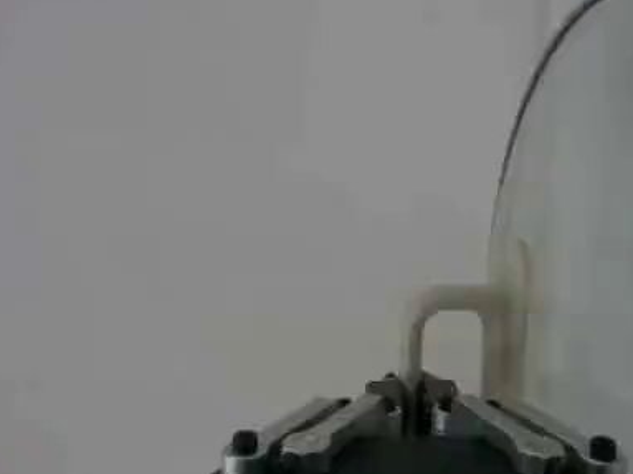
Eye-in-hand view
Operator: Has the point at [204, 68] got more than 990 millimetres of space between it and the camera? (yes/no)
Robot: No.
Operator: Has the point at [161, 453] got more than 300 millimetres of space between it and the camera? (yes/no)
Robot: Yes.
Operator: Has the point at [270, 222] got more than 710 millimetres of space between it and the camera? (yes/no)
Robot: No.
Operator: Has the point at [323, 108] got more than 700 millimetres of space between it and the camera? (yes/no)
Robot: No.
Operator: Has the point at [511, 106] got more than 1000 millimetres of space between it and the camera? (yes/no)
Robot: No.
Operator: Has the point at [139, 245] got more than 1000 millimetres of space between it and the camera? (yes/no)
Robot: No.
